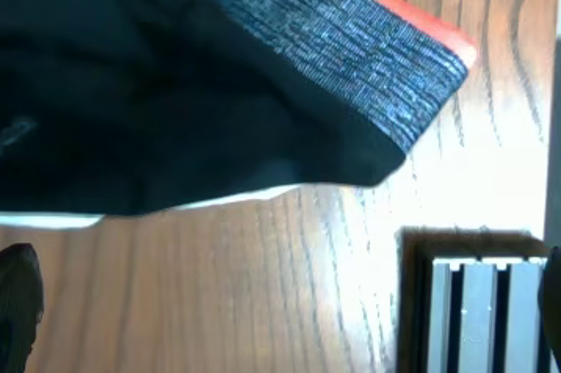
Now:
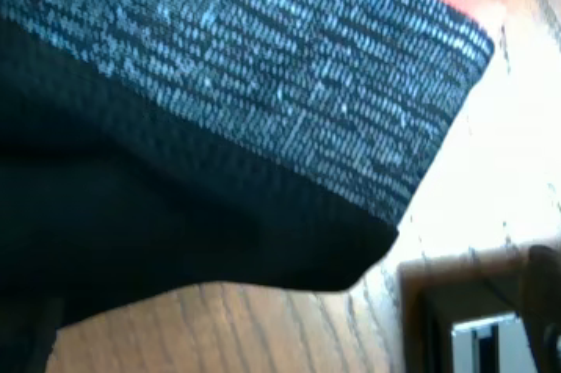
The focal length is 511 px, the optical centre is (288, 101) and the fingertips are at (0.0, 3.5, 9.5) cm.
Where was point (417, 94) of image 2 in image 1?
[422, 87]
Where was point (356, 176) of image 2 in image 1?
[387, 119]
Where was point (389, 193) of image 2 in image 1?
[403, 132]
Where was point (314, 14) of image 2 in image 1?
[375, 40]
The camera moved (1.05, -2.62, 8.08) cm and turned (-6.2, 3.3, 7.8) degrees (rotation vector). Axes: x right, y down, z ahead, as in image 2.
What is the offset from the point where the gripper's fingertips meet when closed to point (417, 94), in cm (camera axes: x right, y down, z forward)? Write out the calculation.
In image 1: (422, 87)
Lens distortion: small
With the camera's turn undone = (422, 87) rotated by (6.2, -3.3, -7.8) degrees = (385, 16)
Parallax in y = 16 − 94 = -78 px
Pixels from centre = 16 − 101 = -85 px
Depth = (focal length × move down − pixels from centre × move ahead) ÷ parallax = (511 × (-2.62) − (-85) × 8.08) ÷ (-78) = (-1338.82 − (-686.8)) ÷ (-78) = -652.02 ÷ (-78) = 8.4 cm
Right of the camera = (x − centre x) × depth ÷ focal length = (417 − 288) × 8.4 ÷ 511 = 2.1 cm
Down from the camera = (y − centre y) × depth ÷ focal length = (94 − 101) × 8.4 ÷ 511 = -0.1 cm
From the fingertips = (right, down, depth) − fingertips = (2.1, -0.1, 8.4) − (0.0, 3.5, 9.5) = (2.1, -3.6, -1.1) cm
Would closing now pinch that exact spot? no
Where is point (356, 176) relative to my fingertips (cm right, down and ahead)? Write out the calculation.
In image 1: (387, 119)
Lens distortion: small
With the camera's turn undone = (387, 119) rotated by (6.2, -3.3, -7.8) degrees = (355, 52)
Parallax in y = 52 − 176 = -124 px
Pixels from centre = 52 − 101 = -49 px
Depth = (focal length × move down − pixels from centre × move ahead) ÷ parallax = (511 × (-2.62) − (-49) × 8.08) ÷ (-124) = (-1338.82 − (-395.92)) ÷ (-124) = -942.9 ÷ (-124) = 7.6 cm
Right of the camera = (x − centre x) × depth ÷ focal length = (356 − 288) × 7.6 ÷ 511 = 1.0 cm
Down from the camera = (y − centre y) × depth ÷ focal length = (176 − 101) × 7.6 ÷ 511 = 1.1 cm
From the fingertips = (right, down, depth) − fingertips = (1.0, 1.1, 7.6) − (0.0, 3.5, 9.5) = (1.0, -2.4, -1.9) cm
Would closing now pinch that exact spot? no
